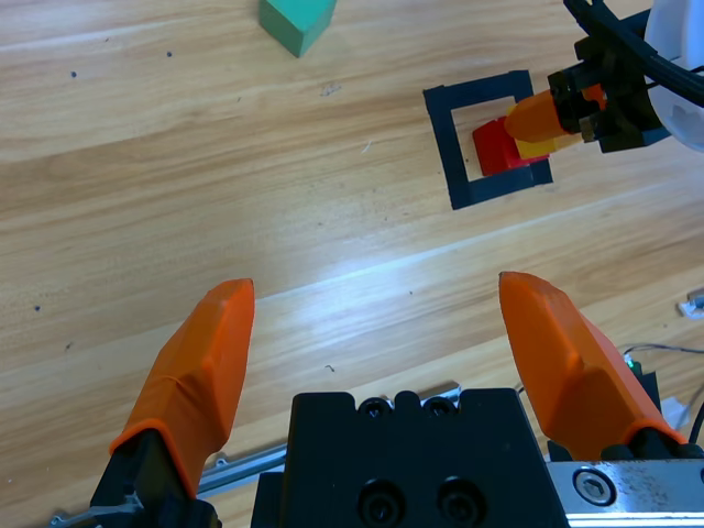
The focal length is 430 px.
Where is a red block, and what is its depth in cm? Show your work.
Position in the image: (497, 151)
Opposite edges: (502, 117), (516, 168)
Span in the image = √((516 − 502)² + (168 − 117)²) = 53 px
Actual span ≈ 4.0 cm
Depth = focal length × actual span ÷ span in the image = 430 × 4.0 ÷ 53 = 32.5 cm
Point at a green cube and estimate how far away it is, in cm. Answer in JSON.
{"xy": [294, 22], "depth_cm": 29.7}
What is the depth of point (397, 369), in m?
0.362
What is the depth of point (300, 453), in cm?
6.8
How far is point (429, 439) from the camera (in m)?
0.069
